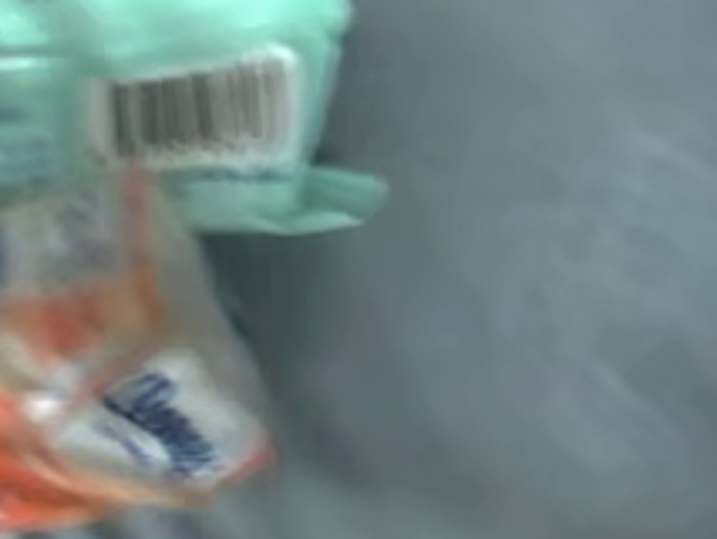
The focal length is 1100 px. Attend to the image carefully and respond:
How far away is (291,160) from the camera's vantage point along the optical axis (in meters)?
0.149

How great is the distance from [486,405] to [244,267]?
0.044 metres

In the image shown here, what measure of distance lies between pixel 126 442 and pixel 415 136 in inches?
2.54

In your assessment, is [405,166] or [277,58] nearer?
[277,58]

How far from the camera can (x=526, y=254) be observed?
176 millimetres

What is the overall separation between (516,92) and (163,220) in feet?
0.198

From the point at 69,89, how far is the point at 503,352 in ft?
0.259

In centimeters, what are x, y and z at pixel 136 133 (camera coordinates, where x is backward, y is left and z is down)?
(-14.3, 3.0, -1.8)

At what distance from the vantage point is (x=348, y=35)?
6.57 inches

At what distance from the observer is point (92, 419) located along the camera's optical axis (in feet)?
0.441

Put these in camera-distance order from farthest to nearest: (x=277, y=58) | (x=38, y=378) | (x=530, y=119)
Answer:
(x=530, y=119), (x=277, y=58), (x=38, y=378)

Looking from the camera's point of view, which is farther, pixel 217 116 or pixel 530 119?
pixel 530 119

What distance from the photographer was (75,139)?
14.2 centimetres

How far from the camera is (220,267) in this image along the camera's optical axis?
0.173 meters

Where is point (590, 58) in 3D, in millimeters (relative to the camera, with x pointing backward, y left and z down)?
(-170, -32, -30)

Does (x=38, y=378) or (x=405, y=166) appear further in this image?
(x=405, y=166)

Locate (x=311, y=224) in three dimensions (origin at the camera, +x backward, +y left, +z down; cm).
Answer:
(-15.1, 0.7, -0.6)

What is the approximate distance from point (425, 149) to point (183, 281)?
0.051 m

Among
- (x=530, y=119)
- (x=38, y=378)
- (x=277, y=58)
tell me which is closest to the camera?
(x=38, y=378)

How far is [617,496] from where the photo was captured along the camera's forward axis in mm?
184

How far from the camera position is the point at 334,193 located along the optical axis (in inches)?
6.19

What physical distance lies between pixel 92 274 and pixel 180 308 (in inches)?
0.47

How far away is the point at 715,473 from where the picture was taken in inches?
7.25
